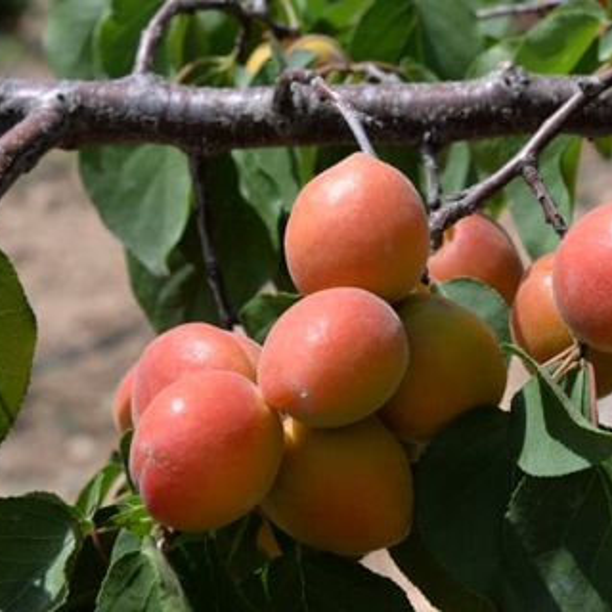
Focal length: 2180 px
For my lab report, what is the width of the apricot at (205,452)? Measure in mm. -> I'd estimate 44 millimetres.
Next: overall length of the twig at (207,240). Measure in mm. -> Best guess, 63 millimetres.
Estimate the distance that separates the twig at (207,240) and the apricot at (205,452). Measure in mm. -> It's about 208 millimetres.
